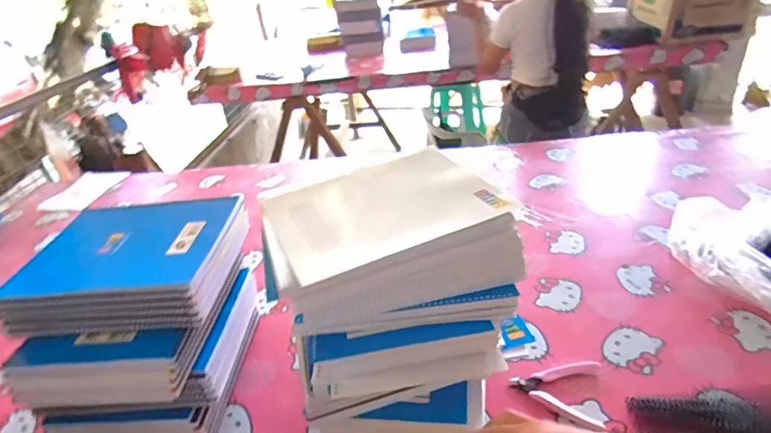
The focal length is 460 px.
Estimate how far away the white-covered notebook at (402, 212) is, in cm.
53.7
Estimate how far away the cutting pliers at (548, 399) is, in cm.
61.2
